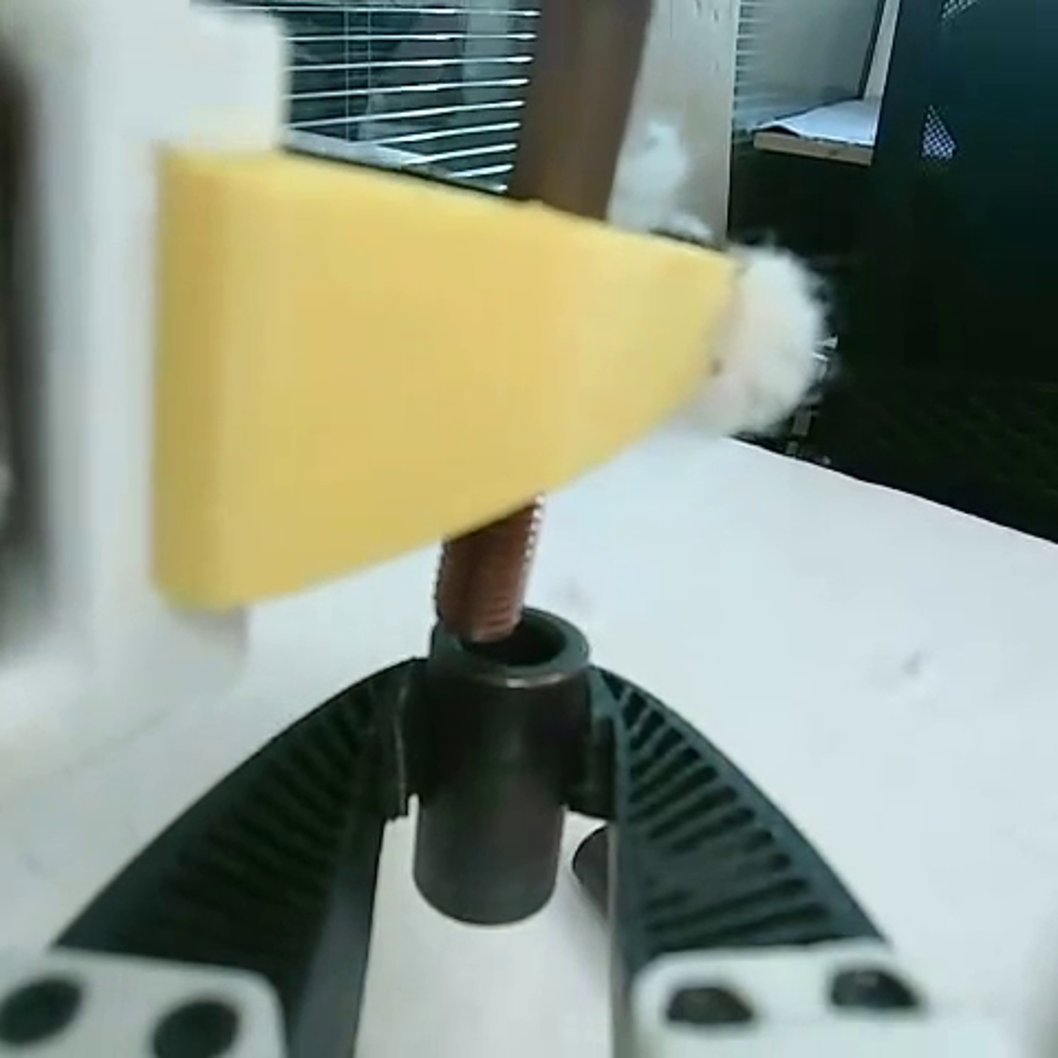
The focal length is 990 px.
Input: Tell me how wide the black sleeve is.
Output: Approx. 0.9 inches
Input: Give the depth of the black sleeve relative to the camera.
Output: Approx. 4.6 inches
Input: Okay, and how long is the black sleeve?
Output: Approx. 1.6 inches
